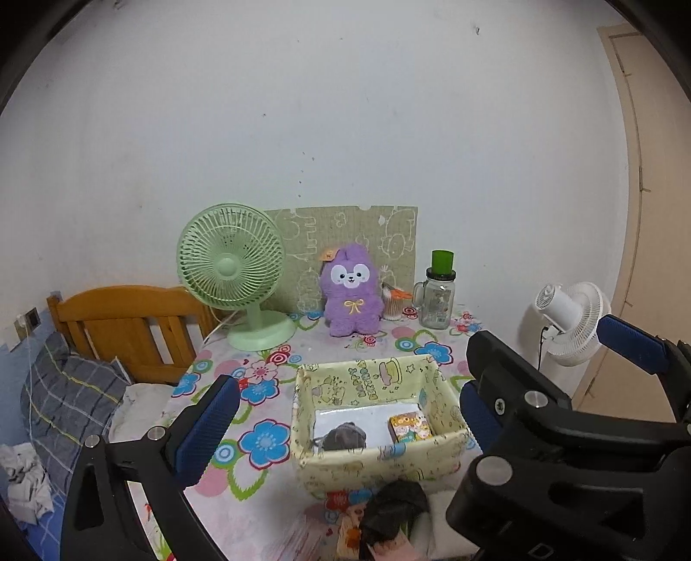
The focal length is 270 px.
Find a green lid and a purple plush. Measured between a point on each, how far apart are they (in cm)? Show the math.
Green lid: at (442, 260), depth: about 56.9 cm
Purple plush: at (349, 281), depth: about 60.8 cm
Offset across the image: about 21.6 cm
Depth offset = 60.8 - 56.9 = 3.9 cm
Total distance = sqrt(offset across the image^2 + depth offset^2) = sqrt(21.6^2 + 3.9^2) = 21.9 cm
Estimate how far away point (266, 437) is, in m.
0.348
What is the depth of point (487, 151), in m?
0.582
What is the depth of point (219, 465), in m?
0.291
